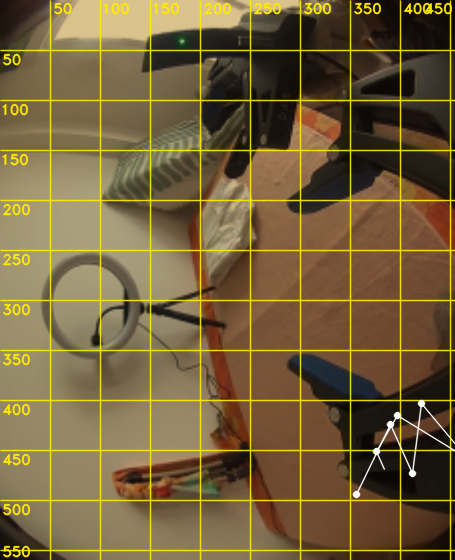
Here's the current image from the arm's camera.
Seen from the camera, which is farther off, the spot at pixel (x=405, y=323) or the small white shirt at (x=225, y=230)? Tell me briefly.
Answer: I think the small white shirt at (x=225, y=230).
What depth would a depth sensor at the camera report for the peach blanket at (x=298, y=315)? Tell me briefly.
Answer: About 343 millimeters from the camera.
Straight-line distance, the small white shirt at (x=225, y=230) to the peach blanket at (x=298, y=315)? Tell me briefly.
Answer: Close to 276 millimeters.
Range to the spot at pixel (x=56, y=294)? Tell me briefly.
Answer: Roughly 439 millimeters.
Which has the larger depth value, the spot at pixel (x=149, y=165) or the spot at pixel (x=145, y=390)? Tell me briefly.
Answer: Looks like the spot at pixel (x=149, y=165).
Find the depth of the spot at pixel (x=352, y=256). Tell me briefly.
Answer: About 261 millimeters.
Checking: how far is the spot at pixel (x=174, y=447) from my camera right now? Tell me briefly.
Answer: Roughly 383 millimeters.
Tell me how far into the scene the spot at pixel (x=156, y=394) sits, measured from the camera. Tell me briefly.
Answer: Somewhere near 452 millimeters.
